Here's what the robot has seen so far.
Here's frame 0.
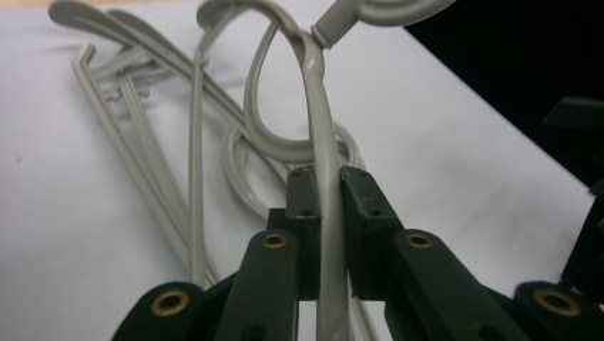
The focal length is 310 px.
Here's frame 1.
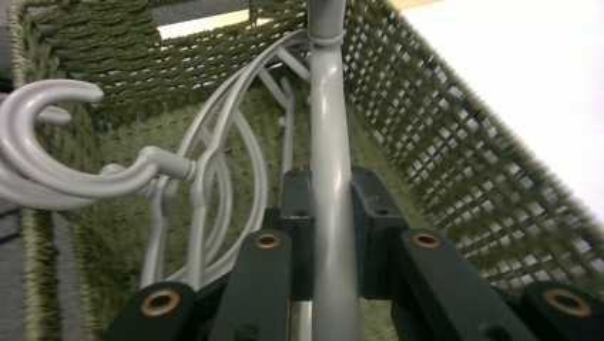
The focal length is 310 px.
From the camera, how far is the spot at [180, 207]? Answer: about 10.2 inches
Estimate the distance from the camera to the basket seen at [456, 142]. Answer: about 8.8 inches
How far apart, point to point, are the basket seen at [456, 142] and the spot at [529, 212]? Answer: about 2.5 inches
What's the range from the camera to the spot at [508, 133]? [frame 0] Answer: about 18.6 inches
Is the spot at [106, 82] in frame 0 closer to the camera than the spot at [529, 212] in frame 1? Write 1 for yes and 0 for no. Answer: 0
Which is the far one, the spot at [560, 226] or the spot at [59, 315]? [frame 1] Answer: the spot at [560, 226]
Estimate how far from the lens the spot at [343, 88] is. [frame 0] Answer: about 15.1 inches
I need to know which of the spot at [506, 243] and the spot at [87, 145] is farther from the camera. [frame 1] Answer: the spot at [87, 145]
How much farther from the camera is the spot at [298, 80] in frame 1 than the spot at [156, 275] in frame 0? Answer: 5.8 inches
